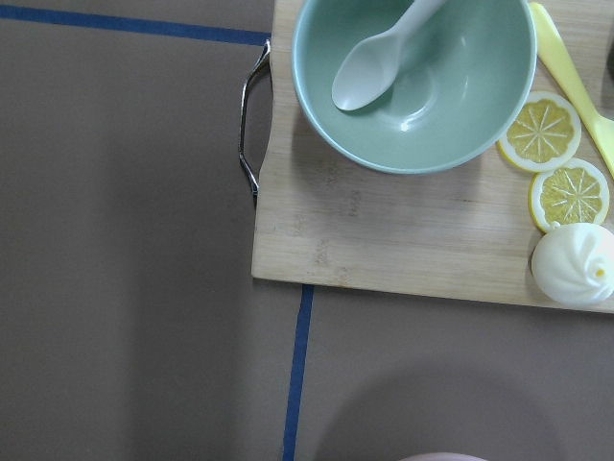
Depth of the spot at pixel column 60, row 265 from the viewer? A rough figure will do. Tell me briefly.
Around 34 centimeters.
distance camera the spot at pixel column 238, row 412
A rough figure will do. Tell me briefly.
Estimated at 35 centimeters.
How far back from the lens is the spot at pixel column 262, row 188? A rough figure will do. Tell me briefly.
Estimated at 33 centimeters.
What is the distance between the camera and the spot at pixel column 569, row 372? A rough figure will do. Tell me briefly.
34 centimeters.
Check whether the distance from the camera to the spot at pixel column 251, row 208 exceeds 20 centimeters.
yes
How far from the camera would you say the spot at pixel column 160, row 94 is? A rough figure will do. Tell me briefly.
That's 33 centimeters.
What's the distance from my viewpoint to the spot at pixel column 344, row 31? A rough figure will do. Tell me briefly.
29 centimeters, roughly.
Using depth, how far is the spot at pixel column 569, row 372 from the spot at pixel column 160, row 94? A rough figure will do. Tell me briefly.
Just about 38 centimeters.
